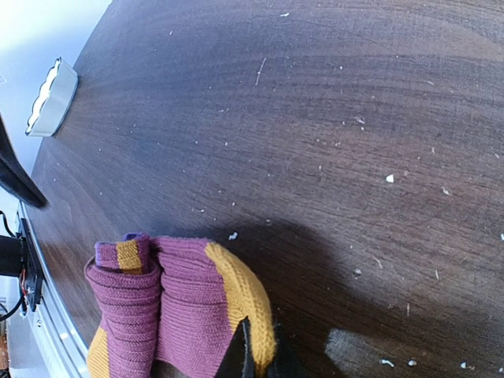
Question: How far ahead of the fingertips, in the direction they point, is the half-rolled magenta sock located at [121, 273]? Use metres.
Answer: 0.023 m

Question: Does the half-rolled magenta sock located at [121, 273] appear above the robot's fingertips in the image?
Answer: Yes

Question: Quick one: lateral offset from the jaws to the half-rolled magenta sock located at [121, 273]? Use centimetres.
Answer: Left: 6.5 cm

